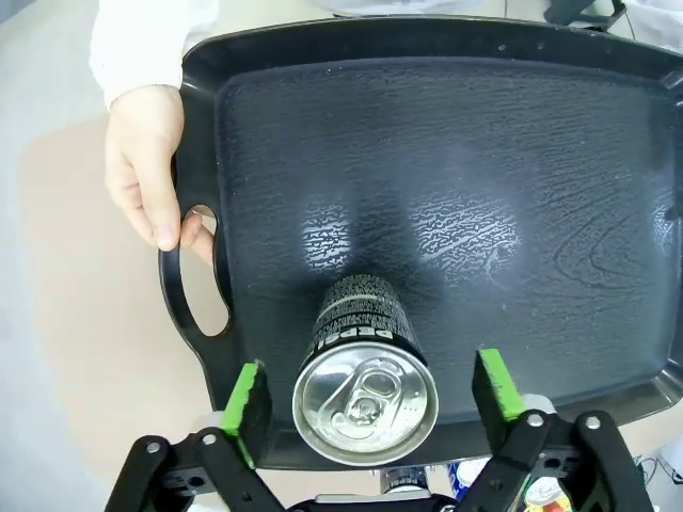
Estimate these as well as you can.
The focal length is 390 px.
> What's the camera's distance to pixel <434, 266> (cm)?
Estimated at 24 cm.
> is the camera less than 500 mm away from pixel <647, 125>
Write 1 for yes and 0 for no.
1
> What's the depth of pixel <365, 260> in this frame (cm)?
The camera is 25 cm from pixel <365, 260>.
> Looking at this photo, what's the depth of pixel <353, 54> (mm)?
Roughly 219 mm from the viewpoint.
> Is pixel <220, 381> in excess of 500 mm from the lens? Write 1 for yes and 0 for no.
0
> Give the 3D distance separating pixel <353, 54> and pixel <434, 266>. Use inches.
Close to 6 in.
